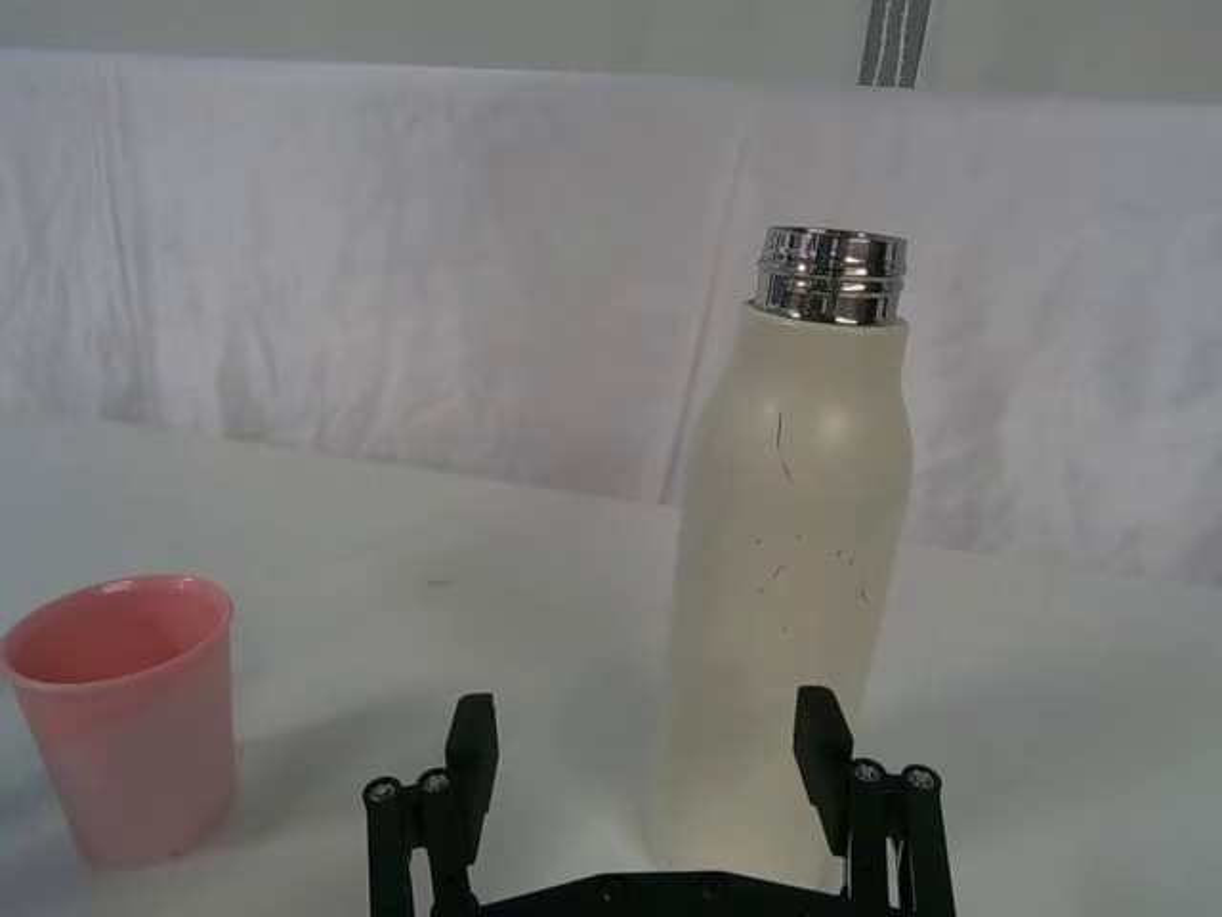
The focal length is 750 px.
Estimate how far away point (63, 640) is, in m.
0.26
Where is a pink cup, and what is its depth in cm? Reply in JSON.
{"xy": [138, 698], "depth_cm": 23.5}
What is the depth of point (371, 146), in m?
0.60
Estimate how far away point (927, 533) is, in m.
0.61
